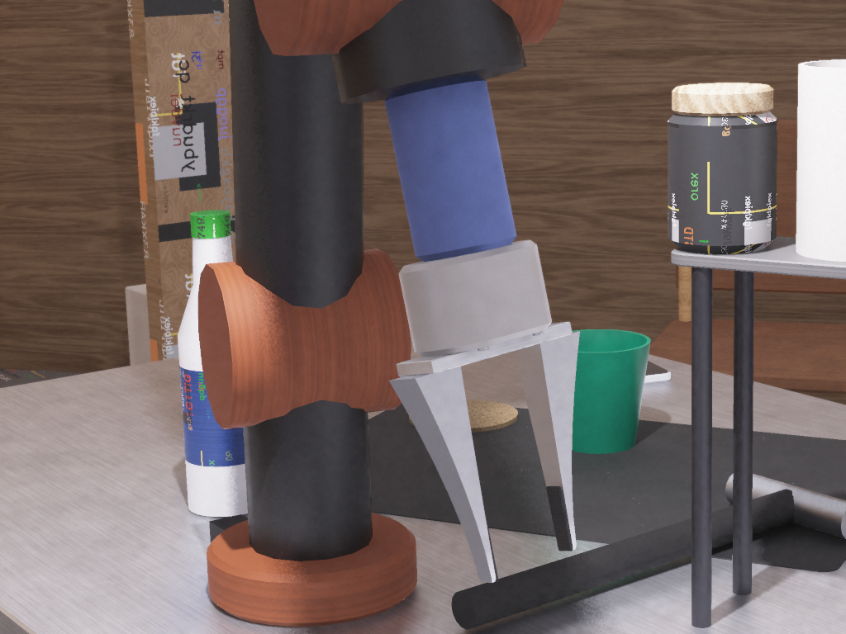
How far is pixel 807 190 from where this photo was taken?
101.6cm

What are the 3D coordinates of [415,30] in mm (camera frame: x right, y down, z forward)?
(-3, -119, 723)

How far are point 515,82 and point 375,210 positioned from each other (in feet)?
1.718

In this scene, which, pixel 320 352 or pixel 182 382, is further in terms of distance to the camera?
pixel 182 382

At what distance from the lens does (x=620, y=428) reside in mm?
1463

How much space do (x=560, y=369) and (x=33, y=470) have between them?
799 millimetres

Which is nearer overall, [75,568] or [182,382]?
[75,568]

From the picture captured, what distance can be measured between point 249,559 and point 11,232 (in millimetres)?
4095

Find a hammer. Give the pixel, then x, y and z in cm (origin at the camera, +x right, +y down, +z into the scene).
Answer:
[644, 552], at (15.0, 15.9, 117.5)

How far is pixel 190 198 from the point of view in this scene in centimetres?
294.4

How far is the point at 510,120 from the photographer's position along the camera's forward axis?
4.515 meters

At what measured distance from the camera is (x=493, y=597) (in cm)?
109.9

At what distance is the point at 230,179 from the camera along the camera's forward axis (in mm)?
2982

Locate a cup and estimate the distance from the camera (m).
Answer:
[608, 390], 1.447 m

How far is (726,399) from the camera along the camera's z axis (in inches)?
64.22

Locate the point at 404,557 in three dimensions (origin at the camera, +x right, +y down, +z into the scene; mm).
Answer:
(-12, 158, 1146)

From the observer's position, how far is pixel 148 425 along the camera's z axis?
5.267 ft

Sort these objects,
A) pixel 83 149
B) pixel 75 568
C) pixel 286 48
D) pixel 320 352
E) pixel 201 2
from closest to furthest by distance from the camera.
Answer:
1. pixel 286 48
2. pixel 320 352
3. pixel 75 568
4. pixel 201 2
5. pixel 83 149

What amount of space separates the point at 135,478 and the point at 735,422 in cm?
54.9
